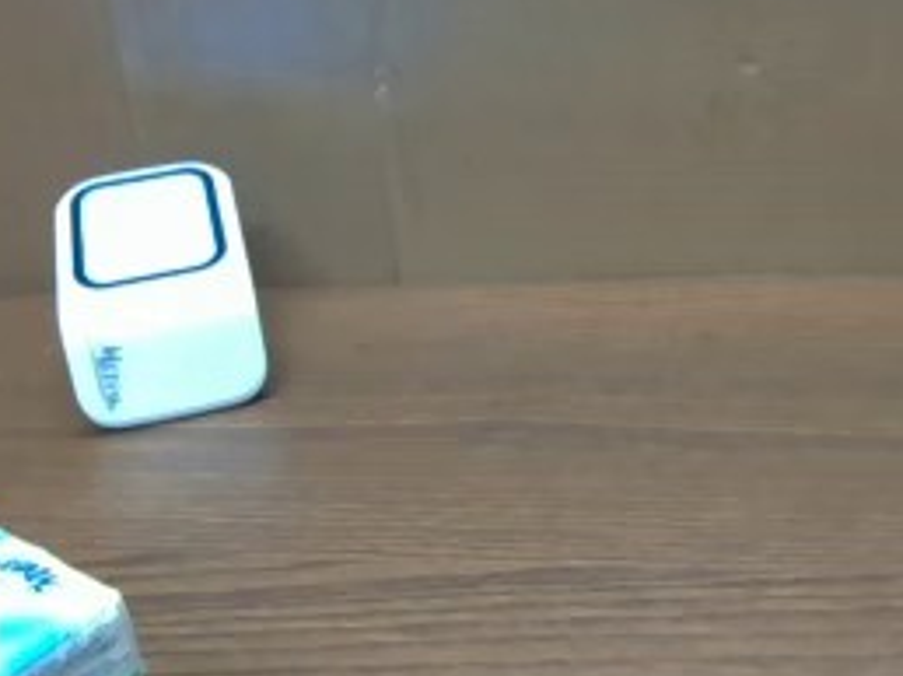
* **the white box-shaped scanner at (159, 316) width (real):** 89 millimetres.
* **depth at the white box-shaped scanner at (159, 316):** 518 millimetres.
